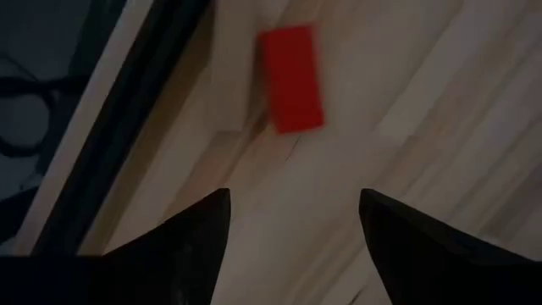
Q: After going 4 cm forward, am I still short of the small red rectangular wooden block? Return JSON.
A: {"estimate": true}
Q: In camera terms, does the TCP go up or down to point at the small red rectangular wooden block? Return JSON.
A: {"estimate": "up"}
